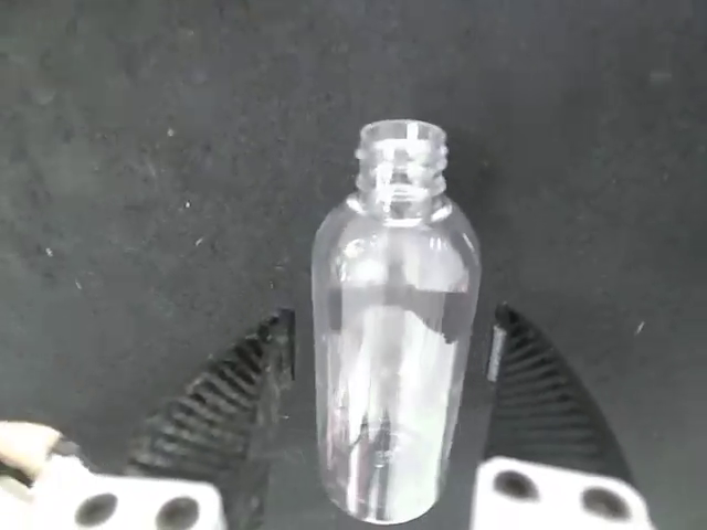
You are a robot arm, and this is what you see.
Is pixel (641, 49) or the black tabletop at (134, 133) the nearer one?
pixel (641, 49)
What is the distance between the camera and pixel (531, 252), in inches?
6.2
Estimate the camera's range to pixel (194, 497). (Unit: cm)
7.6
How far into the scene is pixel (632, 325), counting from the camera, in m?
0.167
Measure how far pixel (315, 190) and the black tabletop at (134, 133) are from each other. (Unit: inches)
2.2
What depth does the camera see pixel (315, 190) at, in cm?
15.4
